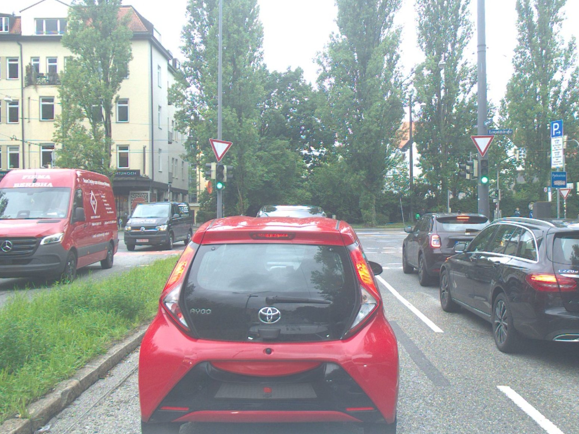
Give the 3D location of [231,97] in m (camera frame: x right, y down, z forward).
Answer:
(-4.91, -9.70, 51.22)

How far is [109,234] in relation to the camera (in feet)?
55.4

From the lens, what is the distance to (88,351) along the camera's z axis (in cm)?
582

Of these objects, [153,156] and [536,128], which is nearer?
[536,128]

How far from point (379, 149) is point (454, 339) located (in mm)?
45022

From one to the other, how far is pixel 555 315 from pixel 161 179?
60.4 meters

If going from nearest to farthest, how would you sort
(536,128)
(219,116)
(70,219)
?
(70,219) → (219,116) → (536,128)

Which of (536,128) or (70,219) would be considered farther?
(536,128)

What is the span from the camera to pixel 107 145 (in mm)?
54260

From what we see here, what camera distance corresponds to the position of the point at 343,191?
5854cm

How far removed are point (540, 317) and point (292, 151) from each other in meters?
66.8

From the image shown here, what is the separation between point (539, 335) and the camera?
598 centimetres

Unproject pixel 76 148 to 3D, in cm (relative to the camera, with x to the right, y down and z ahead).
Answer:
(-1852, -570, 5322)

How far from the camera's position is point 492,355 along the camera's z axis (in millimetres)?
6399

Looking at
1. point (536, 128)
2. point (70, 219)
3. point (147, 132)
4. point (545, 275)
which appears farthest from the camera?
point (147, 132)

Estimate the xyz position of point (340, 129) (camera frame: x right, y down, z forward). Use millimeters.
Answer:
(4222, -6912, 49463)

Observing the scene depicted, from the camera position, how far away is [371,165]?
52199mm

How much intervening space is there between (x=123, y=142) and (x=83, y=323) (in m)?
55.9

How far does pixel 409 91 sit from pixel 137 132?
88.6 ft

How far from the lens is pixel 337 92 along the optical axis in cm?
4868

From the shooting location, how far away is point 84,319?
6653 mm

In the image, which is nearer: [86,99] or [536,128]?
[86,99]

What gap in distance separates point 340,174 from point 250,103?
11.5 m
